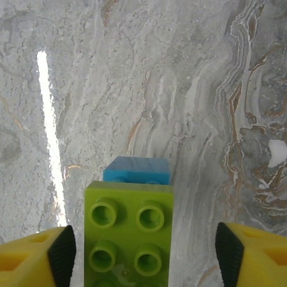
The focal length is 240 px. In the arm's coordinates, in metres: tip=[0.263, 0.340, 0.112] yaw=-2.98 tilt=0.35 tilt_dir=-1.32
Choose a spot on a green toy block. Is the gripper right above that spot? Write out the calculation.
Green toy block: at (129, 242)
Spot straight below the gripper: (144, 235)
Error right in the picture ≈ -0.005 m
Error up in the picture ≈ 0.003 m
Picture right, in the arm's axes = (cos(yaw), sin(yaw)) = (cos(-2.98), sin(-2.98)) = (-0.987, -0.161)
Picture up, in the arm's axes = (-sin(yaw), cos(yaw)) = (0.161, -0.987)
Move = error right × picture right + error up × picture up = -0.005 × (-0.987, -0.161) + 0.003 × (0.161, -0.987) = (0.005, -0.002) m
New position = tip + move = (0.263, 0.340) + (0.005, -0.002) = (0.268, 0.338) m
Distance to move = √(0.005² + (-0.002)²) = 0.005 m
Lined up (within 0.02 m)? 0.005 < 0.02, so yes
